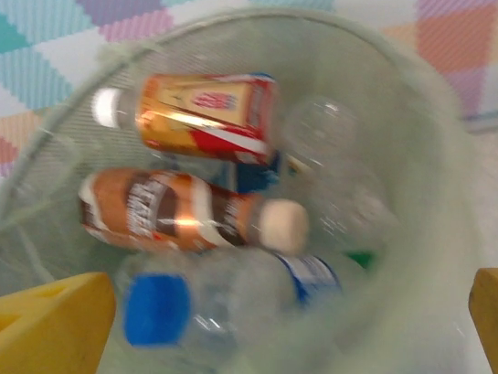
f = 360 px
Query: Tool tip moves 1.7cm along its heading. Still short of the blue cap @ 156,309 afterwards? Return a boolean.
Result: true
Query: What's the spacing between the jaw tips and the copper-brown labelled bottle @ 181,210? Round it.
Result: 15cm
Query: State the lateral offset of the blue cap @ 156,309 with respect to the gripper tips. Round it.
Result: left: 6cm
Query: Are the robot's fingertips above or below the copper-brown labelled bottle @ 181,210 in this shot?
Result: below
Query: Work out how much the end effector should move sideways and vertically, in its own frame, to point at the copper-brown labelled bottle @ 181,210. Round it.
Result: left: 7cm, down: 6cm
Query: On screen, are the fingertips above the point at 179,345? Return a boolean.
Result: true
